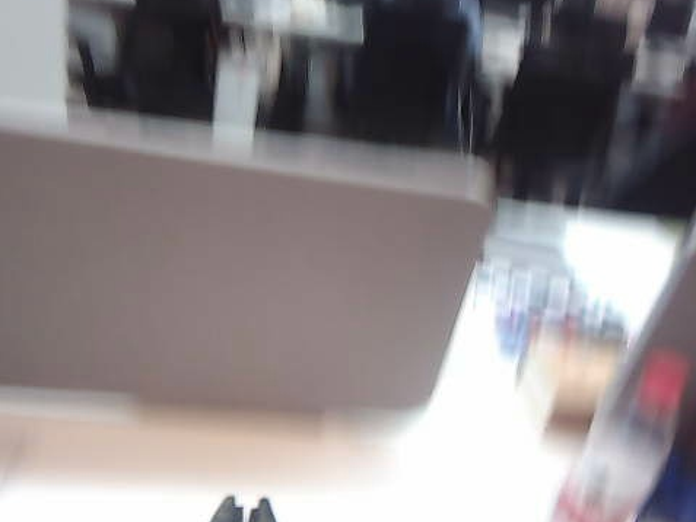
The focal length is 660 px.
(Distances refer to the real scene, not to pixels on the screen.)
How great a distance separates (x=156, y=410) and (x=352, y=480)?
23.4 cm

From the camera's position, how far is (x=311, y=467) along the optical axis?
725mm

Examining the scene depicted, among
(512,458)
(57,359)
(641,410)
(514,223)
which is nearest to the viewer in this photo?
(641,410)

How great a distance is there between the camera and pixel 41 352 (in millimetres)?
655

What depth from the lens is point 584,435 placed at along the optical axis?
844mm

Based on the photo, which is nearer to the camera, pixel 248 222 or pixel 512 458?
pixel 248 222

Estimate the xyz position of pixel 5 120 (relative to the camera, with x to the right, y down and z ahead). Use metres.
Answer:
(-0.288, -0.119, 0.547)

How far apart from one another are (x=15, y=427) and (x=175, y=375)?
0.182 m

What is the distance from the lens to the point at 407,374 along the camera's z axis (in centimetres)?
73.3

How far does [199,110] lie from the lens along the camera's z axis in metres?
2.868

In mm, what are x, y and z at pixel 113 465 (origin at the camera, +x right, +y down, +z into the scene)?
(-243, 212, 673)

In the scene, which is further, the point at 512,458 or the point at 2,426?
the point at 512,458

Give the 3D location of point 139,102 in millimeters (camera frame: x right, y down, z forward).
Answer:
(-893, -678, 2807)

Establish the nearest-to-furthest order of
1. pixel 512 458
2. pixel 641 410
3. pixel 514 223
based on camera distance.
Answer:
pixel 641 410, pixel 512 458, pixel 514 223

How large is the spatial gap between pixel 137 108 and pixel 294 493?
246.1 centimetres

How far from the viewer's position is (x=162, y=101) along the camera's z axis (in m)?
2.819

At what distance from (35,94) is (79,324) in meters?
0.739

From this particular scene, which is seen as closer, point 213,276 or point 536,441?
point 213,276

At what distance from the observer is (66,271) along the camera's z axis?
2.008 feet

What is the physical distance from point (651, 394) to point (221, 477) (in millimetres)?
422

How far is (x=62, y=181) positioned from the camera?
22.43 inches

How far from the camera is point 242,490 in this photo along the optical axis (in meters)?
0.678

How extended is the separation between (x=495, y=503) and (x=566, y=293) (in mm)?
584
